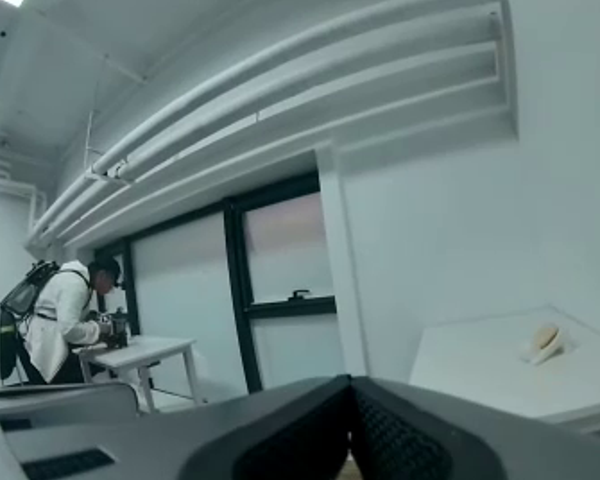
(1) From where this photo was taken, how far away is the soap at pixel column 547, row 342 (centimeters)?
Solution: Looks like 52.4 cm.
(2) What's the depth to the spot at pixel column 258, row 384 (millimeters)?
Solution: 1913 mm, roughly.
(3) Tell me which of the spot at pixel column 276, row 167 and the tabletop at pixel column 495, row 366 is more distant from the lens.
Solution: The spot at pixel column 276, row 167 sits farther back.
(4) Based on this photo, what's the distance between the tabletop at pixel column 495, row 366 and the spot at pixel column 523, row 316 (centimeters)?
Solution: I'd say 49.7 cm.
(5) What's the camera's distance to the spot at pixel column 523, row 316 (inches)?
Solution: Looks like 35.1 in.
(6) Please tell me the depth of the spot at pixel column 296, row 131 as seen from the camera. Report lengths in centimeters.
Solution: Maybe 165.7 cm.
